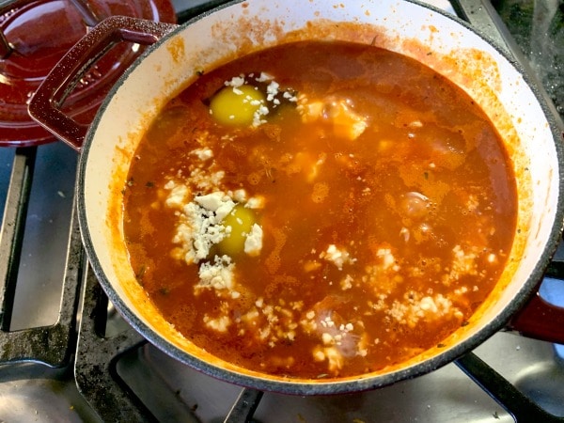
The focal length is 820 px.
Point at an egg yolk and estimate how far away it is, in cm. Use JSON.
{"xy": [237, 105], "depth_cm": 52.4}
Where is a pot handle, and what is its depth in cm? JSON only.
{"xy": [80, 65], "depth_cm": 48.4}
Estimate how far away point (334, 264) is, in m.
0.464
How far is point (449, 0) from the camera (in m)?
0.593
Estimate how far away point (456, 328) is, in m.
0.442
